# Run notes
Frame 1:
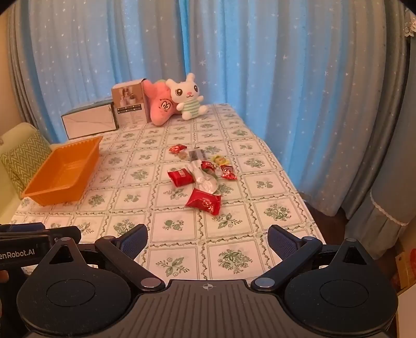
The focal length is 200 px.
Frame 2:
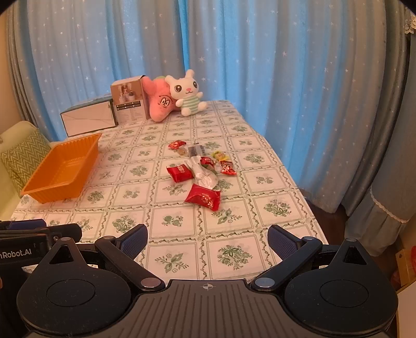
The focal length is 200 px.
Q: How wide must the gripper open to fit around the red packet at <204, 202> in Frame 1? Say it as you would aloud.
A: Four centimetres
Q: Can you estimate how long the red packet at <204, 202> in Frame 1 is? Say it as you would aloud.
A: Six centimetres
